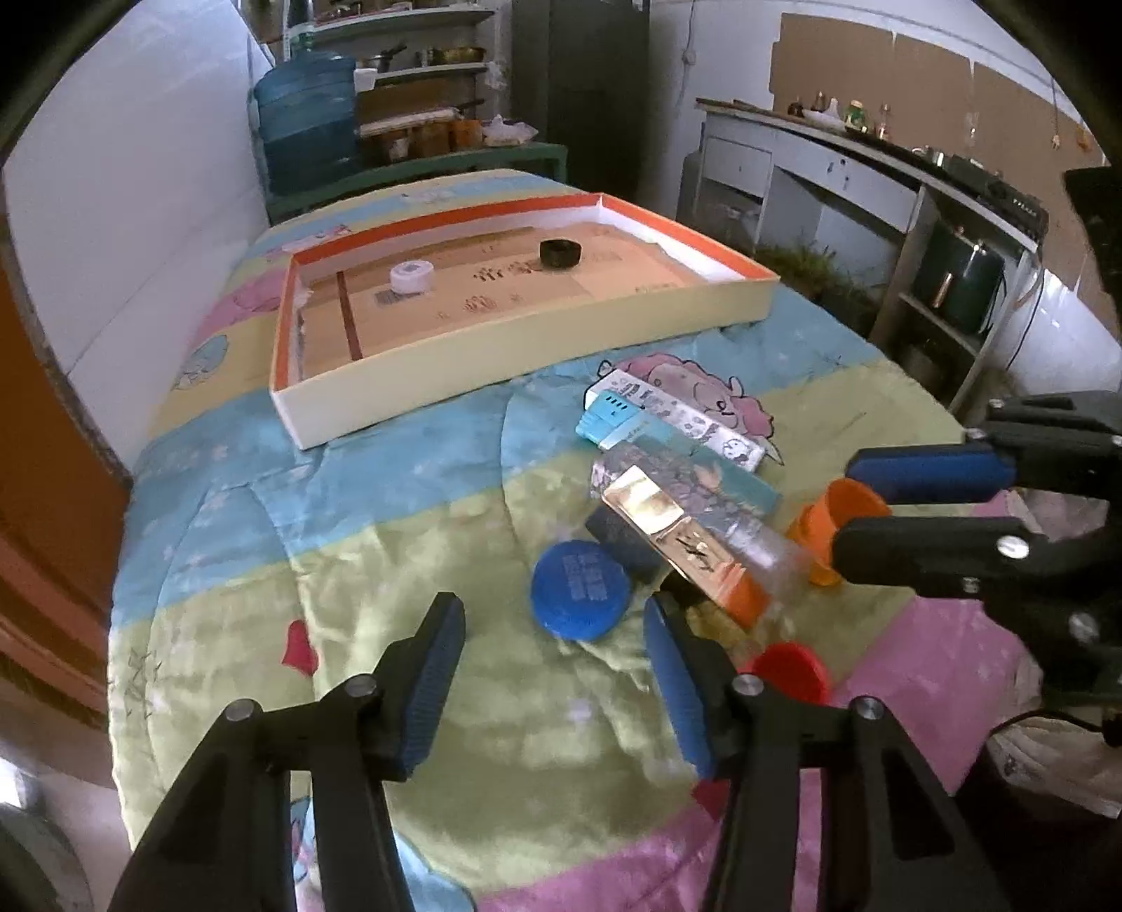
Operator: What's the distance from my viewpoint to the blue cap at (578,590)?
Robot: 12.1 cm
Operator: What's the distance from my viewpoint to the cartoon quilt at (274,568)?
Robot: 13.1 cm
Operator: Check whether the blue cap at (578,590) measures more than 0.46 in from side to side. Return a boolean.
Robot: True
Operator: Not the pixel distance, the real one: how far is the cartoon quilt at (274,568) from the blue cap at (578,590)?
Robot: 11.0 cm
